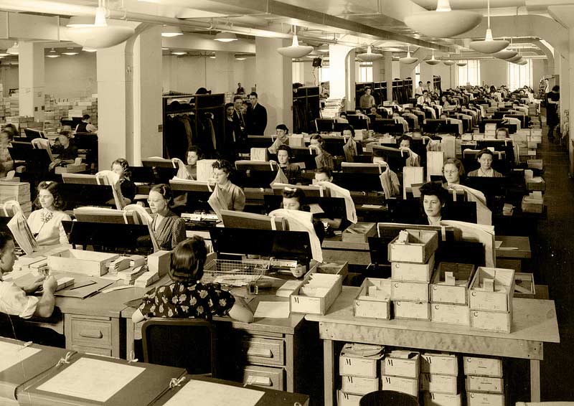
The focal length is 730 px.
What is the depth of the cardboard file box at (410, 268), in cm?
374.0
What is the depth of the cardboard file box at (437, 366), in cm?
371.9
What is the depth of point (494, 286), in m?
3.717
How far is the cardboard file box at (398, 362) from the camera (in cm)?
371.1
